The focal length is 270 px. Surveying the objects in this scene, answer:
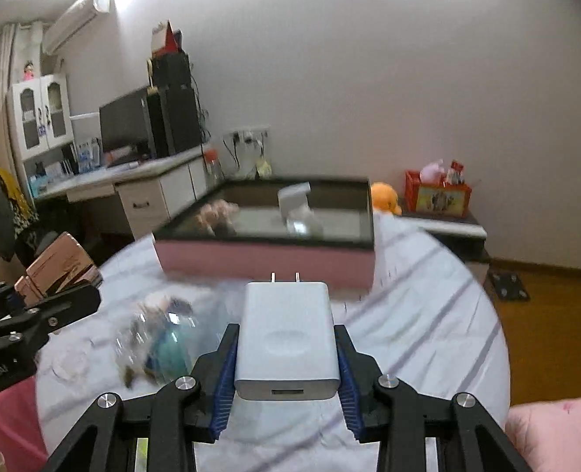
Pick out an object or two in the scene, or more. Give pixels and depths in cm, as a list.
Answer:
- white charger plug (286,341): 9.4 cm
- monitor (127,127): 138.9 cm
- cup (57,267): 11.2 cm
- red crate (437,195): 114.3 cm

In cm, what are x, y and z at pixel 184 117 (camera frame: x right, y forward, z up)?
(-55.9, 127.2, 64.8)

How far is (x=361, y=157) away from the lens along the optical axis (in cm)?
136.4

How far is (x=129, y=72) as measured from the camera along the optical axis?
137.6 cm

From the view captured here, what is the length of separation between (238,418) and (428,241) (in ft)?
1.107

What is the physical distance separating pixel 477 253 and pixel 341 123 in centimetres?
92.9

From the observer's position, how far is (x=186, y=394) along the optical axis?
6.4 cm

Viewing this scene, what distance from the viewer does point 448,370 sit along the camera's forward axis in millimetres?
173

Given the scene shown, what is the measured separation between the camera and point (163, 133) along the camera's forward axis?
118.8cm

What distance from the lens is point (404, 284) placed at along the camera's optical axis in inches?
11.04

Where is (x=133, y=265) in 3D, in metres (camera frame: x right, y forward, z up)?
(-0.237, 0.359, -0.039)

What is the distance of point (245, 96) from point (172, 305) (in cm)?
139.8

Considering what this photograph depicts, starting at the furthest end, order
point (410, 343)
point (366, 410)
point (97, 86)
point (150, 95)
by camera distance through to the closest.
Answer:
point (97, 86), point (150, 95), point (410, 343), point (366, 410)

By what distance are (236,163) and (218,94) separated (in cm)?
43.3

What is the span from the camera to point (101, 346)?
21.4 cm

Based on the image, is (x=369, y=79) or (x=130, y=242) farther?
(x=130, y=242)

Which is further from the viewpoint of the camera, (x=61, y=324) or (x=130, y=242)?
(x=130, y=242)

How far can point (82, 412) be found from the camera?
0.465ft
